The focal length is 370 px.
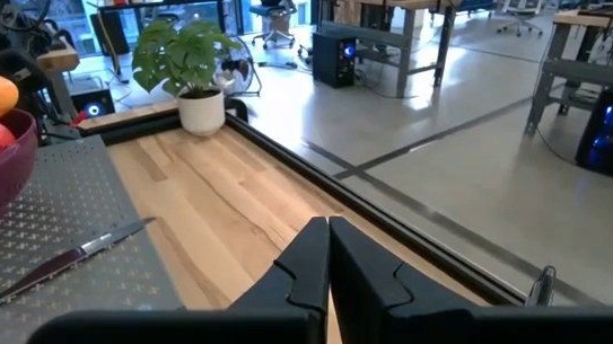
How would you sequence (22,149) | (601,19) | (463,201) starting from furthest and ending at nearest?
(601,19)
(463,201)
(22,149)

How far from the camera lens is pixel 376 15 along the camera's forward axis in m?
3.58

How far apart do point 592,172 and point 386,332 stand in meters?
2.86

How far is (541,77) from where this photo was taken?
8.538 ft

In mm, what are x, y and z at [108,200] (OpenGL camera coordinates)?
(-177, -25, -326)

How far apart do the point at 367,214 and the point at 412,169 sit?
74.98 inches

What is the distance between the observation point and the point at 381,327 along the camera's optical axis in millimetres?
61

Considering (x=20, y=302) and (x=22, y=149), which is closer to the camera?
(x=20, y=302)

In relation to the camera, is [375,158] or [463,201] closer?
[463,201]

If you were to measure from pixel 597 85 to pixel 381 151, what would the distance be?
144.2cm

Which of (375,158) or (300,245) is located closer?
(300,245)

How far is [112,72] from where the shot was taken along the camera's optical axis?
361.1 cm

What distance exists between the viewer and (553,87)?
2746 mm

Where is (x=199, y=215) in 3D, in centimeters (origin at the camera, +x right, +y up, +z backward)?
(-15.6, -6.4, -53.3)

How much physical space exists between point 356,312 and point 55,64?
5.726 ft

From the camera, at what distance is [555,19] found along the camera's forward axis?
7.686ft

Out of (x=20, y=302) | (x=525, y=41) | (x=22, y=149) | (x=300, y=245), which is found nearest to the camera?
(x=300, y=245)

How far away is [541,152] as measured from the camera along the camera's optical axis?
2508 mm

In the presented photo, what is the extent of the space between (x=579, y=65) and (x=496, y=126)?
2.123ft

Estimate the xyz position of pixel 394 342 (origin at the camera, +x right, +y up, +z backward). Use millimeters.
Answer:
(13, -26, -55)

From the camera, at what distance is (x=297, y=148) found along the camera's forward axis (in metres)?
2.60

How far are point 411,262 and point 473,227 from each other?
158.9 cm

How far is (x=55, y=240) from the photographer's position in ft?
0.92
